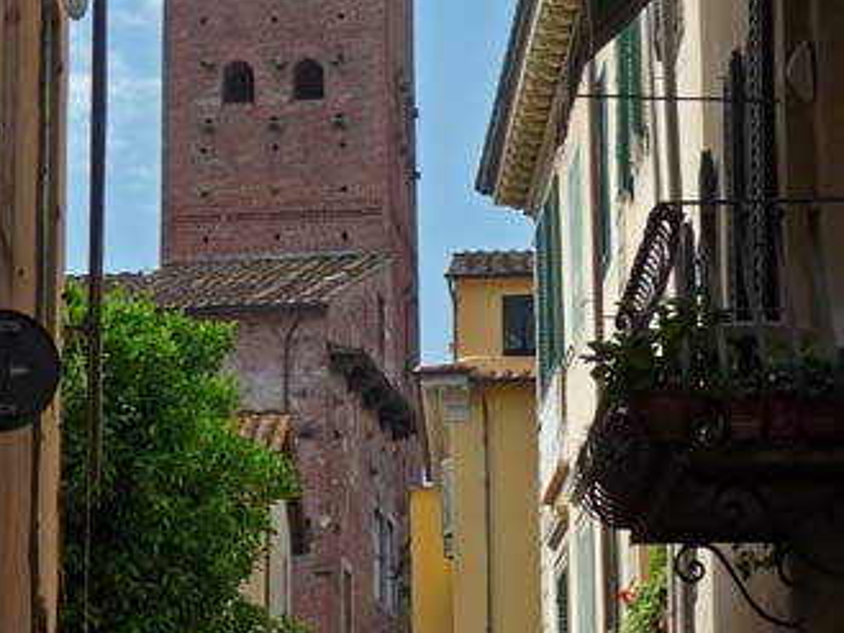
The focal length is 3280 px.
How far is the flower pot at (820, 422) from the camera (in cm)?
1095.3
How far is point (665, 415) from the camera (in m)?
11.125
